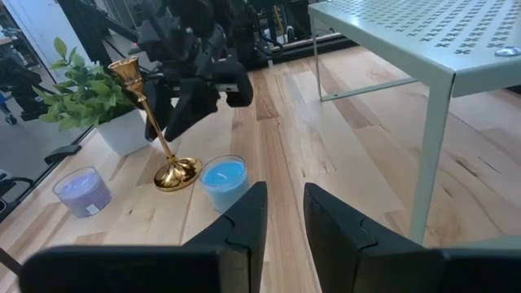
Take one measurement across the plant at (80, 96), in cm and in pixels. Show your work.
True span: about 10.2 cm
Edges: (62, 130), (98, 66)
Apparent span = sqrt((98 - 62)^2 + (130 - 66)^2) = 73 px
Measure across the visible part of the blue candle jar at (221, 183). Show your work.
True span: about 4.6 cm
Edges: (207, 191), (247, 171)
Apparent span = sqrt((247 - 207)^2 + (191 - 171)^2) = 45 px
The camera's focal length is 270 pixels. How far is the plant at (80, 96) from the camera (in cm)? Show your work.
Depth = focal length * true span / apparent span = 270 * 10.2 / 73 = 37.7 cm
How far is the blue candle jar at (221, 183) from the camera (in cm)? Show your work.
Depth = focal length * true span / apparent span = 270 * 4.6 / 45 = 27.6 cm
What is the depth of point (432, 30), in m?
0.177
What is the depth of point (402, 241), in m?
0.060
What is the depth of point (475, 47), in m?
0.136
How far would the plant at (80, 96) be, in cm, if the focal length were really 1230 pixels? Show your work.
Depth = focal length * true span / apparent span = 1230 * 10.2 / 73 = 171.9 cm
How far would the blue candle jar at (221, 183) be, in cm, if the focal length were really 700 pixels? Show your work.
Depth = focal length * true span / apparent span = 700 * 4.6 / 45 = 71.6 cm
